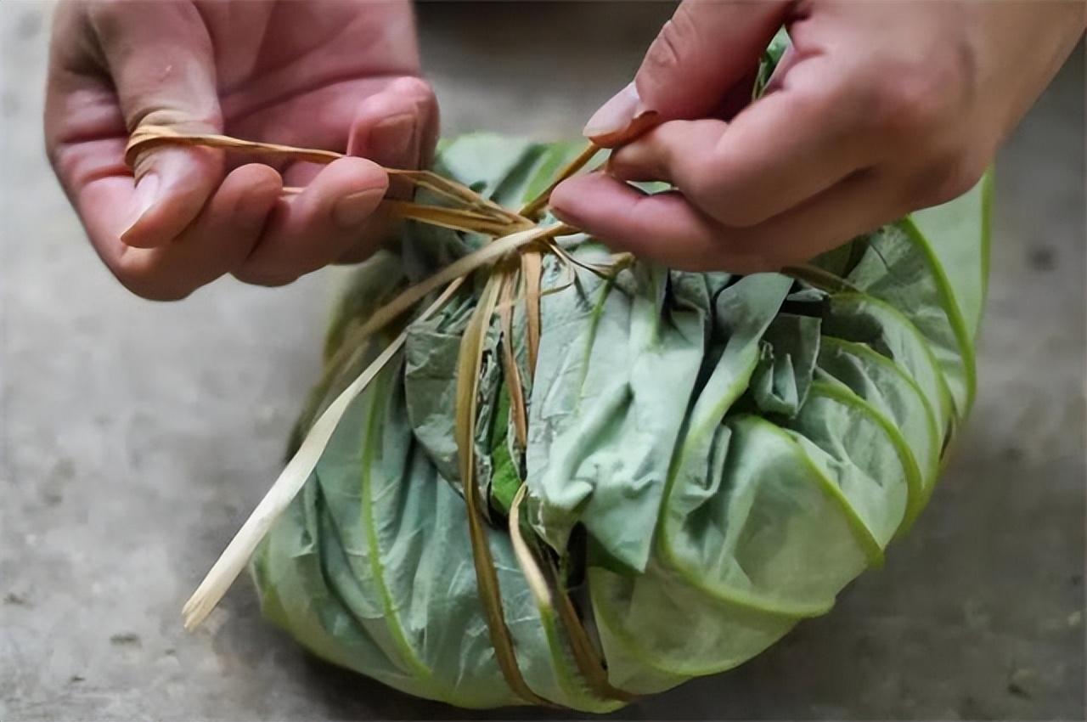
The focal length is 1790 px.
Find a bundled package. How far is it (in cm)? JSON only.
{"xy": [599, 442], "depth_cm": 43.4}
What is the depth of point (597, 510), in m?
0.425
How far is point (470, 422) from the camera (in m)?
0.454
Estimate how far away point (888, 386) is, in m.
0.460
